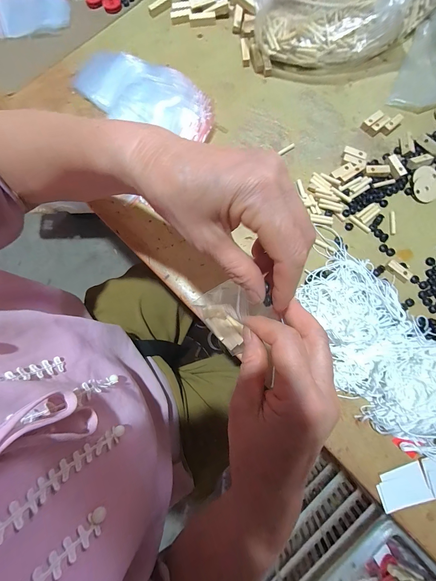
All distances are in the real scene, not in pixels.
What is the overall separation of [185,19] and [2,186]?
15.33 inches

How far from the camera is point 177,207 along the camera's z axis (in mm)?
150

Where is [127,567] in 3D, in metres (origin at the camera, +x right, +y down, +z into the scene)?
(-0.071, 0.218, 0.197)

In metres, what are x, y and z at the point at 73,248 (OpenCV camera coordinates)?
(-0.645, -0.190, 1.118)

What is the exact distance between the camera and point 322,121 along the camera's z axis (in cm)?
35.7

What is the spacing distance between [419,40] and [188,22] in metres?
0.35

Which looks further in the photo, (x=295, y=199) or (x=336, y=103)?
(x=336, y=103)

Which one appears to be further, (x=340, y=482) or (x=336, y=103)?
(x=340, y=482)

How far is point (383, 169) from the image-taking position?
12.71 inches

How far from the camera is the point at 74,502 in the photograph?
0.628 ft

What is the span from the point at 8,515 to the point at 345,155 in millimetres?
469

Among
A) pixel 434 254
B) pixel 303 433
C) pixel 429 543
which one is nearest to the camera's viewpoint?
pixel 303 433

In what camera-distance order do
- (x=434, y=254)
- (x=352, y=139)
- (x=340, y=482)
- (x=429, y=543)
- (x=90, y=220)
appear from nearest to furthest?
(x=429, y=543) < (x=434, y=254) < (x=352, y=139) < (x=340, y=482) < (x=90, y=220)

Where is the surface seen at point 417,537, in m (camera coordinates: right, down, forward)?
(0.202, 0.250, 0.253)

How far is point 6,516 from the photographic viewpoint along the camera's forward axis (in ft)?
0.48

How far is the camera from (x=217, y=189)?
0.14m

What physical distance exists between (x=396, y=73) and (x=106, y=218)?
467mm

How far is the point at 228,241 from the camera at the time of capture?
0.522 ft

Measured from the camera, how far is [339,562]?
326 mm

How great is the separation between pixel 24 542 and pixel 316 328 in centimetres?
22.8

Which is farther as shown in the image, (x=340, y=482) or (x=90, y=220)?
(x=90, y=220)

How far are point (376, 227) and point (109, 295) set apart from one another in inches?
16.60

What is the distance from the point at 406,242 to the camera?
12.56 inches
